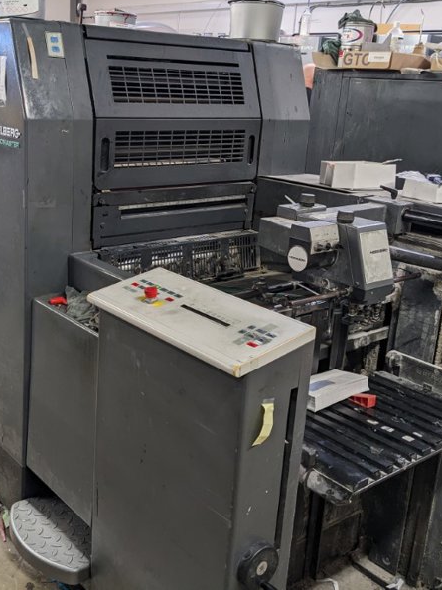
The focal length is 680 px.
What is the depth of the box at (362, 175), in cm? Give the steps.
Opposite edges: (319, 175), (396, 175)
True size ≈ 34.2 cm
Size in pixels = 396 − 319 = 77 px
Distance = focal length × true size ÷ size in pixels = 680 × 34.2 ÷ 77 = 302.0 cm
